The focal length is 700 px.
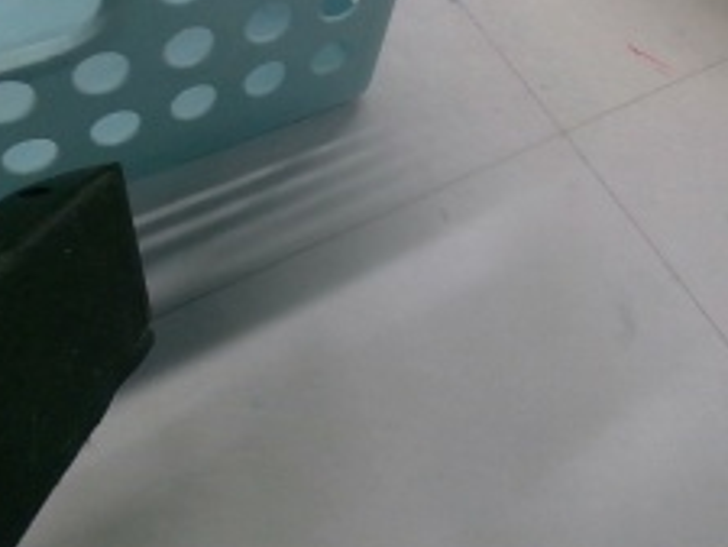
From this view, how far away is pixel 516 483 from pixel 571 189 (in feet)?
0.239

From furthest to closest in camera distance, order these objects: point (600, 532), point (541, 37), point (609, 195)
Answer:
1. point (541, 37)
2. point (609, 195)
3. point (600, 532)

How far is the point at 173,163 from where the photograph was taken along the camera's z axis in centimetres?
15.4

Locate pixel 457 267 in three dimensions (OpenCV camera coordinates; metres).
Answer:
(0.021, -0.001, 0.155)

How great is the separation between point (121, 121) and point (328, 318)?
54 millimetres

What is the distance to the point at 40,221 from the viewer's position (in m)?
0.075

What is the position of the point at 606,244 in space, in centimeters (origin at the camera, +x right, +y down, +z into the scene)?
(5.8, -0.7, 16.3)

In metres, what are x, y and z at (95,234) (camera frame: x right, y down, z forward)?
(-0.030, -0.004, 0.081)

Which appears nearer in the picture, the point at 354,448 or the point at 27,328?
the point at 27,328

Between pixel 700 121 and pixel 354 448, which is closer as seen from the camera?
pixel 354 448

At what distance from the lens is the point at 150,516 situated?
12.6cm

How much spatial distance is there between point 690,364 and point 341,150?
0.093 metres

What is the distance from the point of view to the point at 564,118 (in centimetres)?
17.8

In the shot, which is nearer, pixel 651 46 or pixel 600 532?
pixel 600 532

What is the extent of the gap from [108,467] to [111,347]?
0.052 m

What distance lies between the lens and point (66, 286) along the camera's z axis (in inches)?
3.03

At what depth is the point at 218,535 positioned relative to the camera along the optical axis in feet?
0.412

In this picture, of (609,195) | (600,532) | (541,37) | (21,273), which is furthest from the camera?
(541,37)

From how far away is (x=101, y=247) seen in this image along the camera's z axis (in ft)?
0.270

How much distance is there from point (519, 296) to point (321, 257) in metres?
0.044

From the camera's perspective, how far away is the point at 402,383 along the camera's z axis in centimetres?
14.2

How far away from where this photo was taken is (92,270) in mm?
81

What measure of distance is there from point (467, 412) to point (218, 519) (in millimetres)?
51
